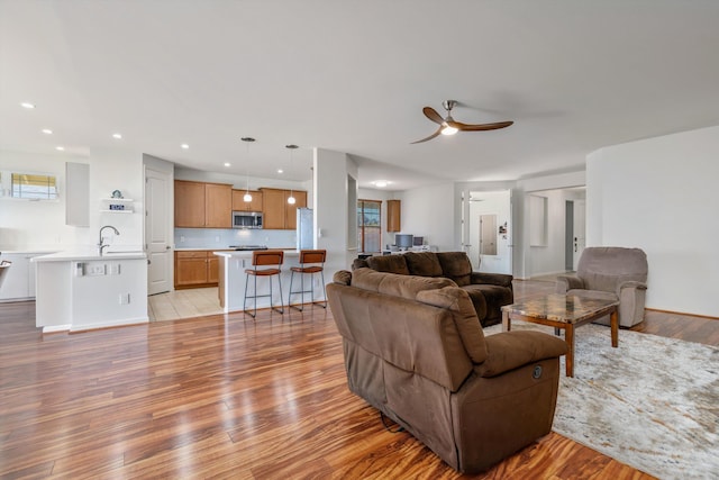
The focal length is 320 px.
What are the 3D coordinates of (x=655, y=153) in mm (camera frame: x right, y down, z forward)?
(4541, -1327, 4973)

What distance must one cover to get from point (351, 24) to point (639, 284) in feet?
14.3

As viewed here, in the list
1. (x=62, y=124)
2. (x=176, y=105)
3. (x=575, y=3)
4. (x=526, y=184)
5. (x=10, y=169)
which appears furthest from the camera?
(x=526, y=184)

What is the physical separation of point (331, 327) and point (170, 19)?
342cm

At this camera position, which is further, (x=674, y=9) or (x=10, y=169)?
(x=10, y=169)

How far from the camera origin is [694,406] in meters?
2.20

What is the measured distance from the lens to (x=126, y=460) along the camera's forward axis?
1703 millimetres

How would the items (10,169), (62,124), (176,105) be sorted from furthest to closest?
(10,169) → (62,124) → (176,105)

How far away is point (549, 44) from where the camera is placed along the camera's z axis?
2.52 meters

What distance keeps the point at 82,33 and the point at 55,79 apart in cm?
112

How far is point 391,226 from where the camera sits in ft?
34.3

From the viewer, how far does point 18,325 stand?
4.26 meters

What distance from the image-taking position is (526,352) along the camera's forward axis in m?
1.64

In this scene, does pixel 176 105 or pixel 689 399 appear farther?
pixel 176 105

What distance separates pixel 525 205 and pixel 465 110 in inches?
221

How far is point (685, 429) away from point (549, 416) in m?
0.88

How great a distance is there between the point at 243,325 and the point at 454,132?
3.53 metres

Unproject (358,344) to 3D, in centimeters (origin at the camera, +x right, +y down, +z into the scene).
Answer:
(0, 69, 216)

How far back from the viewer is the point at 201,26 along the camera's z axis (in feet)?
7.60

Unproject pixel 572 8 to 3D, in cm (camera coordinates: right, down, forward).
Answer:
(139, -152, 212)

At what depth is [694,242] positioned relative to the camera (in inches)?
184

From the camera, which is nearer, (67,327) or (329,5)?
(329,5)

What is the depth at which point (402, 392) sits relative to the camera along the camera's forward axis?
1.82 metres
